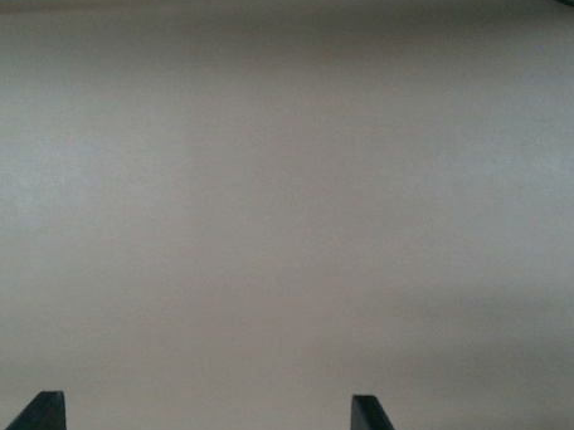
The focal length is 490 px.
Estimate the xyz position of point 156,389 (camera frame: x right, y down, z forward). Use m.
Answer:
(-0.153, 0.205, 0.556)

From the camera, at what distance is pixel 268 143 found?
56.4 cm

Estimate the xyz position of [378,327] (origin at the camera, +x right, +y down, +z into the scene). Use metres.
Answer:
(0.104, 0.129, 0.566)

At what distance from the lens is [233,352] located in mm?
560

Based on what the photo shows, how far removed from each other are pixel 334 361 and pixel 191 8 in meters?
0.44

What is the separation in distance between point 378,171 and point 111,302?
0.34 metres

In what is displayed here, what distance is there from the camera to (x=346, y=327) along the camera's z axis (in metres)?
0.56

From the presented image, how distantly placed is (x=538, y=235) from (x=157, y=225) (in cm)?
43.4

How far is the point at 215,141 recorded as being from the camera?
0.56 m

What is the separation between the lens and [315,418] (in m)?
0.56

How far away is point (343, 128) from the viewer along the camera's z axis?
22.34 inches

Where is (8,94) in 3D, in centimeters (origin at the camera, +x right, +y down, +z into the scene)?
(-33.1, -14.3, 55.4)

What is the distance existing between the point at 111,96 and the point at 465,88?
0.41m

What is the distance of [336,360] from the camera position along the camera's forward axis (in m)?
0.56

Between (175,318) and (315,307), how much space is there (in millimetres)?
163

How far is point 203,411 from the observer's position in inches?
21.94

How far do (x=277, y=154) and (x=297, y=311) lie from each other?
18.3 cm

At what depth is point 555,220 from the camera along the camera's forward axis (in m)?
0.57
